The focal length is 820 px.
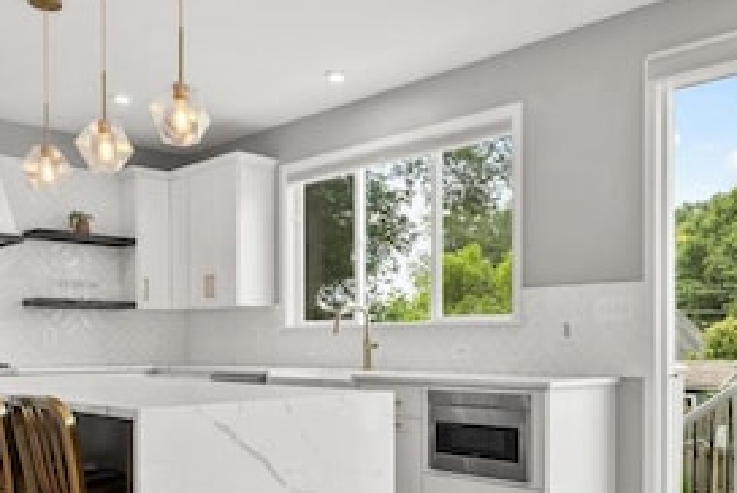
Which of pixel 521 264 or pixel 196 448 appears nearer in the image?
pixel 196 448

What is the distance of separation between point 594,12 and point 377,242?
6.39 feet

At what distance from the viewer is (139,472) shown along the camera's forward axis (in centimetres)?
208

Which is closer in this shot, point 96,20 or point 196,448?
point 196,448

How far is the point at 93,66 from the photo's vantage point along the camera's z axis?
487 centimetres

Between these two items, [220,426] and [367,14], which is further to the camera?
[367,14]

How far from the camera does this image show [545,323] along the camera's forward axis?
4178mm

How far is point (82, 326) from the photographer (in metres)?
6.26

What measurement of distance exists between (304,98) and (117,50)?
48.8 inches

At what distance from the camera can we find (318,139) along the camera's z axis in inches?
224

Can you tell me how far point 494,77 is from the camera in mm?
4565

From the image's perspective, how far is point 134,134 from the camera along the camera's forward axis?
20.7 feet

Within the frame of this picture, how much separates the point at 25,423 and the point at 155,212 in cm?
413

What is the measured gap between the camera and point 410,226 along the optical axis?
5052 mm

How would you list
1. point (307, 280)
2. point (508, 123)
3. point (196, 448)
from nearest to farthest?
point (196, 448), point (508, 123), point (307, 280)

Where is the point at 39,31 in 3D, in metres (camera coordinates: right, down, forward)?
(-1.63, -1.05, 4.34)

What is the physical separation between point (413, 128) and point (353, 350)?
143cm

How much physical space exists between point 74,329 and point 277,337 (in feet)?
5.24

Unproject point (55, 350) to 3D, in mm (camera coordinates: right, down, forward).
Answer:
(-2284, 787, 6086)

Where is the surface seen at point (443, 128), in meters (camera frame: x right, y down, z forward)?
(0.44, -0.66, 4.80)

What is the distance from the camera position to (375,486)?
8.83 feet

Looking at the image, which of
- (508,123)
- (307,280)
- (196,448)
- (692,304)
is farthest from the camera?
(307,280)

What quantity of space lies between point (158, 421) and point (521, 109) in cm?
288
